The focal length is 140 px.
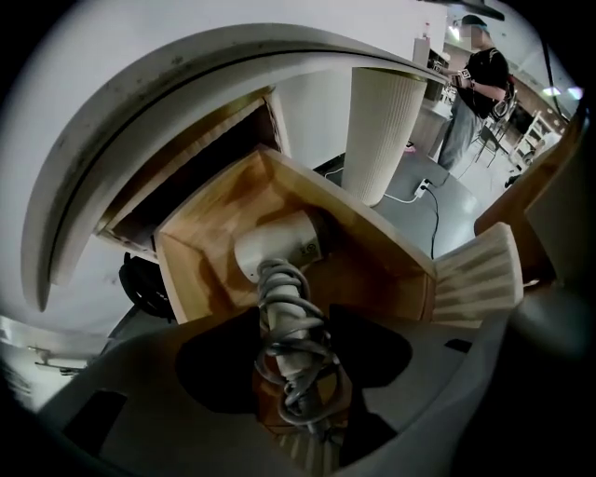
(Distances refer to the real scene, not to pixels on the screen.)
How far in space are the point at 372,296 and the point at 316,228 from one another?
12.5 centimetres

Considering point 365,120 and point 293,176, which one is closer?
point 293,176

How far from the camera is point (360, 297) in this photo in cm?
17.6

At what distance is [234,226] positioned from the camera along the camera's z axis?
240 millimetres

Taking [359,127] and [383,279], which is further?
[359,127]

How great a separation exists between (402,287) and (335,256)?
9.9 cm

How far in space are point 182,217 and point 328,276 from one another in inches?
9.11

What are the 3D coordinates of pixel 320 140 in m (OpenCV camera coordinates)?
(0.139, -0.599, 0.745)

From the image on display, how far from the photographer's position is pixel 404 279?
0.128 meters

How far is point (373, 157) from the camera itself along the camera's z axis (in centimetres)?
51.7

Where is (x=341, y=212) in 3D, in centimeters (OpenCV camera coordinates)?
(4.8, -2.9, 14.9)

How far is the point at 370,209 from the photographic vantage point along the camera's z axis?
0.128m

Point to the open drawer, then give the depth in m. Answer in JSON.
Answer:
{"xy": [201, 261], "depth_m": 0.217}

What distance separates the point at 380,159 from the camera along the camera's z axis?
0.513 meters

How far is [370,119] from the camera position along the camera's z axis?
0.393m

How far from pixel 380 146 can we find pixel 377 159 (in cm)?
6.4

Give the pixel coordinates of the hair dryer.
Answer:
(277, 249)

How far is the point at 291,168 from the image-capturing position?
163 mm

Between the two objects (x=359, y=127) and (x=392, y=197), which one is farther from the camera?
(x=392, y=197)
